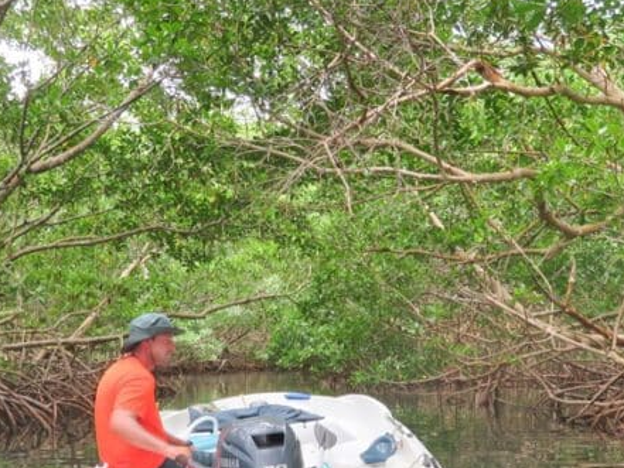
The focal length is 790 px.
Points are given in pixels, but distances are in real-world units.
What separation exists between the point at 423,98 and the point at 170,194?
4098mm

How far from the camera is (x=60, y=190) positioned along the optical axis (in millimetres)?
9039

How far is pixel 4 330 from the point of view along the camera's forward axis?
10764 mm

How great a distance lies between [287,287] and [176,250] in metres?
4.73

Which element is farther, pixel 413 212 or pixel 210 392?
pixel 210 392

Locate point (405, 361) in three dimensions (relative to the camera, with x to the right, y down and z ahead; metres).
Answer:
(1.63, 2.24, 13.65)

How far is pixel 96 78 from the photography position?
8.41 meters

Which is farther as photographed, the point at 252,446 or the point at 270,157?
the point at 270,157

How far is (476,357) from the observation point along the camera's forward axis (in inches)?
457

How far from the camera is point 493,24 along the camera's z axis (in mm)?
5056

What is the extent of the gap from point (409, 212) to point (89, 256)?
18.0 ft

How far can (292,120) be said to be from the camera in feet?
20.5

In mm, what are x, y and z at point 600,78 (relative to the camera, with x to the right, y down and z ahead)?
(1933, -1034, 5363)

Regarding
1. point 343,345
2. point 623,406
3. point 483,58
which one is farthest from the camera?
point 343,345

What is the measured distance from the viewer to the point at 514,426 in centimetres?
1032

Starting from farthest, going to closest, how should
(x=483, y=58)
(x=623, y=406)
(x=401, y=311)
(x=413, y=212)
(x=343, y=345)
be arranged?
(x=343, y=345), (x=401, y=311), (x=623, y=406), (x=413, y=212), (x=483, y=58)

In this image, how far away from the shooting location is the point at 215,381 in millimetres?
20012

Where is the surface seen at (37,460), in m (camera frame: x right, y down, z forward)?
(-3.03, 2.51, 8.54)

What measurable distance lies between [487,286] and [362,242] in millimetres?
1702

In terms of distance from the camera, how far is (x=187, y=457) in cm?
417

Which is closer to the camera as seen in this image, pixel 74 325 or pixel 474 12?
pixel 474 12

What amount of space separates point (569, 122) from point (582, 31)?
138 centimetres

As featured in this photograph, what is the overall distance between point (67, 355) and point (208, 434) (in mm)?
8172
